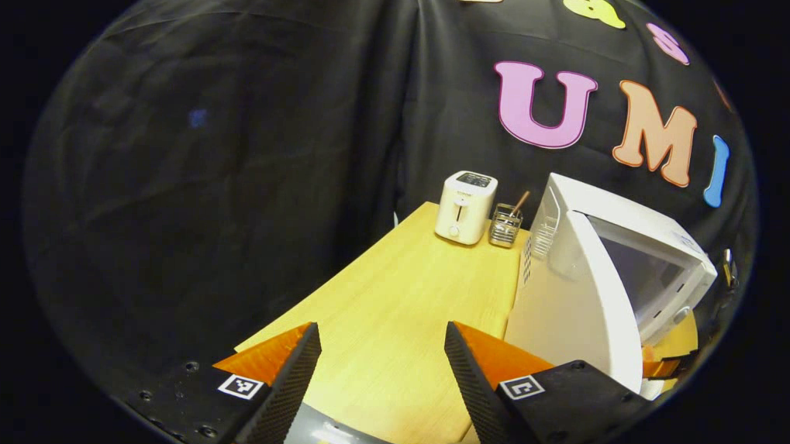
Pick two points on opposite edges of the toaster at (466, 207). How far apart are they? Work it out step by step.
True size ~ 12.5 cm
Edge pixels: (440, 200), (489, 214)
Apparent size = sqrt((489 - 440)**2 + (214 - 200)**2) = 51 px
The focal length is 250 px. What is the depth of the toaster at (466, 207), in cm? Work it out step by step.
Depth = focal length * true size / apparent size = 250 * 12.5 / 51 = 61.3 cm
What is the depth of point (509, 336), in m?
0.31
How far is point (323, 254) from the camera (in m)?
0.63
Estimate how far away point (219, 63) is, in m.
0.26
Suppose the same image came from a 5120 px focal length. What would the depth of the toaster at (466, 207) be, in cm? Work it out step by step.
Depth = focal length * true size / apparent size = 5120 * 12.5 / 51 = 1254.9 cm
